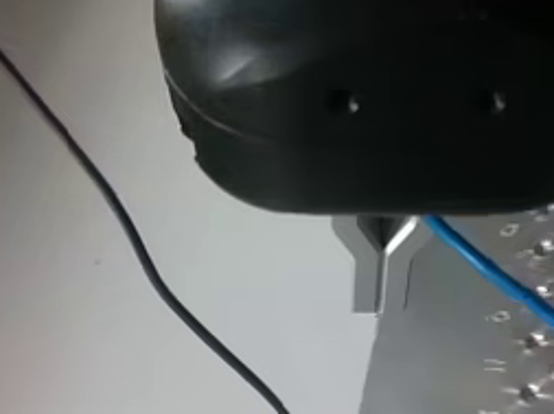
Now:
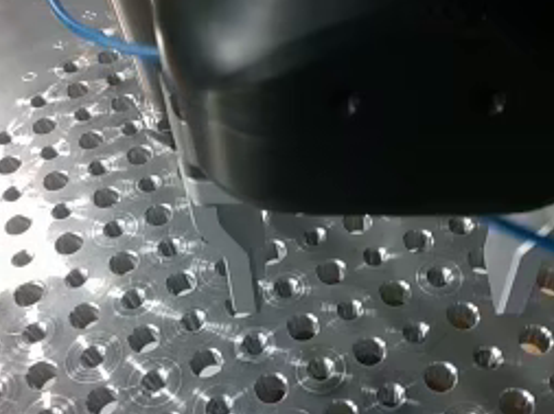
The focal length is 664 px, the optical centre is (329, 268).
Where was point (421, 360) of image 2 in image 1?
out of view
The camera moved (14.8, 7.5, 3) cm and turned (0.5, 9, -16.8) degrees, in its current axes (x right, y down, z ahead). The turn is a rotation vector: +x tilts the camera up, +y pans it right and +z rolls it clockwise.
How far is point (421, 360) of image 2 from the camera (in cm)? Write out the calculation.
Same point in image 1: out of view, so can't triangulate
Depth by eye ~ 17.9 cm
